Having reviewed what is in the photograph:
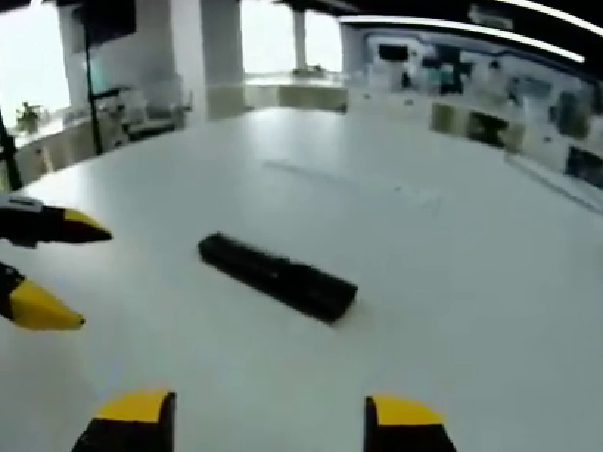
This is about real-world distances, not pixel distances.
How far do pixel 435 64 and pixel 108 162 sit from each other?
4461 mm

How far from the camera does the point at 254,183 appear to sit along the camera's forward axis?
0.457 meters

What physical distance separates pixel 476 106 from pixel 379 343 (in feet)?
8.213

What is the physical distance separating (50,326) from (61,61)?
11.909ft

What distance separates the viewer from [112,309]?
21.9 cm

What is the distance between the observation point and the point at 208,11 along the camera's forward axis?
2.959 metres

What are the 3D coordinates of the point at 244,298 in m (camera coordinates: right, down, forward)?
(-0.046, 0.058, 0.243)

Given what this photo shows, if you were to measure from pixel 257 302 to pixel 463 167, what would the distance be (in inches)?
21.46

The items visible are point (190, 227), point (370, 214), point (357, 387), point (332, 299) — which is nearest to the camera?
point (357, 387)

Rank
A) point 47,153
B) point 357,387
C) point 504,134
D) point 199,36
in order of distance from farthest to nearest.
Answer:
point 199,36, point 504,134, point 47,153, point 357,387

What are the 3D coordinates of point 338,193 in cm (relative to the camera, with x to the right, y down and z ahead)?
(5.1, -4.5, 42.9)

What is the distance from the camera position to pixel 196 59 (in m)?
3.167

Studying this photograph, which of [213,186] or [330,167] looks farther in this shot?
[330,167]

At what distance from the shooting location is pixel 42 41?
196.1cm

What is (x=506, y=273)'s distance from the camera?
277 mm

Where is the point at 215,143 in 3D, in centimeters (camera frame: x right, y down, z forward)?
(-19.2, -19.1, 67.7)

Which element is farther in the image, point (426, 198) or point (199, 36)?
point (199, 36)

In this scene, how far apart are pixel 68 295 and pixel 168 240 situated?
0.409 feet

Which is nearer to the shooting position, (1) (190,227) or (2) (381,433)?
(2) (381,433)

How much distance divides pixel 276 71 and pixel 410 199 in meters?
4.514

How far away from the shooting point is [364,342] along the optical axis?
206 mm

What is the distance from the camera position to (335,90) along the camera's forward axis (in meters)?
2.887

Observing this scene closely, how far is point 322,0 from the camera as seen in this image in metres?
4.140
